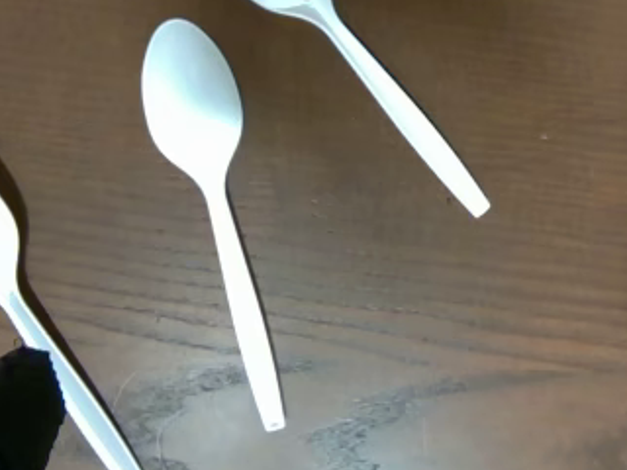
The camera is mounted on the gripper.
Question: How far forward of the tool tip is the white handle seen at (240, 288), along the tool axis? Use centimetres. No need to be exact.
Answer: 14

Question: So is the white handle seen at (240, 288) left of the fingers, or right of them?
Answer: left

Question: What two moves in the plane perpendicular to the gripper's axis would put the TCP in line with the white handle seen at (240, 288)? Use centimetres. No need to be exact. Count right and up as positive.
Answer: [-4, -9]

